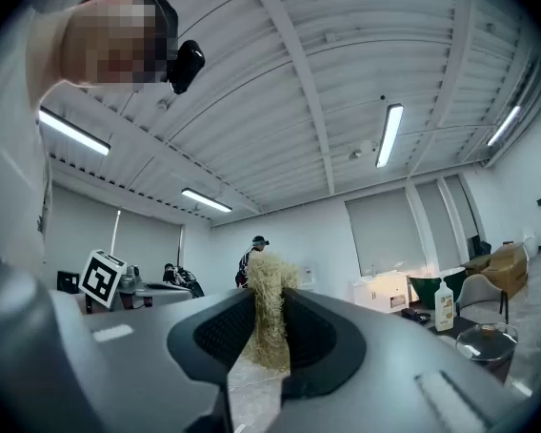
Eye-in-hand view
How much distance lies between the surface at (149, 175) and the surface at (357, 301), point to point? 4.44 metres.
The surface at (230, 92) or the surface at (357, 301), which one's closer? The surface at (230, 92).
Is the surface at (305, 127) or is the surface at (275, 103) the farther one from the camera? The surface at (305, 127).
